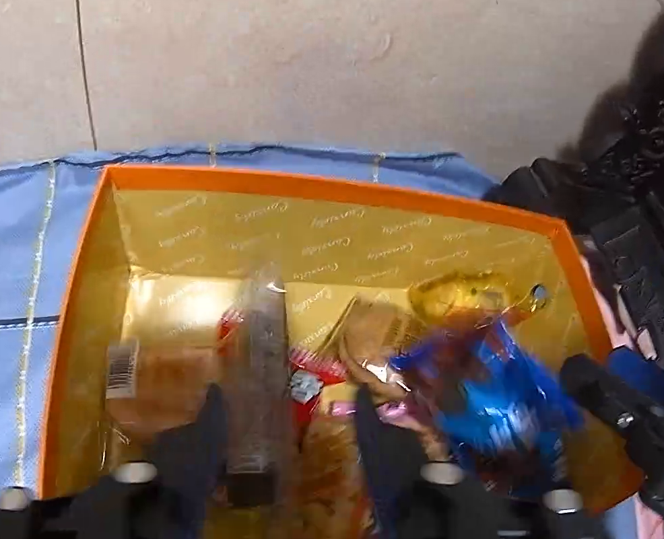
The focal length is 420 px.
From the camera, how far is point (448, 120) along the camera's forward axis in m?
0.370

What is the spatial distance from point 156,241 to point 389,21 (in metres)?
0.236

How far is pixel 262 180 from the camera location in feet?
0.767

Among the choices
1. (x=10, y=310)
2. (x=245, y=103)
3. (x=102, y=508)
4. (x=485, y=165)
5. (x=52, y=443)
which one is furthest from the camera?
(x=485, y=165)

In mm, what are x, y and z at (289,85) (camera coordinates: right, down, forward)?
(-31, -148, 308)

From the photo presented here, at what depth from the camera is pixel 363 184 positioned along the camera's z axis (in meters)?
0.250

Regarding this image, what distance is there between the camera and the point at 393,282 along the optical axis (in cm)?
34.2

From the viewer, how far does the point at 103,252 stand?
21.2 centimetres

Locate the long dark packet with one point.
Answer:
[259,363]

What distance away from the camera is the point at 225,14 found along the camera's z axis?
0.242 m

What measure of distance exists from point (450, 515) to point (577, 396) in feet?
0.351

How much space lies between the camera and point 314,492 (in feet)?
0.693

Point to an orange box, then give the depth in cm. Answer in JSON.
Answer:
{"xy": [77, 322], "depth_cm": 17.2}

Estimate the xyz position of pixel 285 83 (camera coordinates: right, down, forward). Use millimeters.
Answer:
(-34, -149, 305)

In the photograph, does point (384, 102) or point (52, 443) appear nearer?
point (52, 443)

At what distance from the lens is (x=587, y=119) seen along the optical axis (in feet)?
1.274

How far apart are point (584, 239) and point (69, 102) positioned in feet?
1.770

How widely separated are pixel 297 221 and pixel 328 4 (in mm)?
160

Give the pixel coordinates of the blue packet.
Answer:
(495, 403)
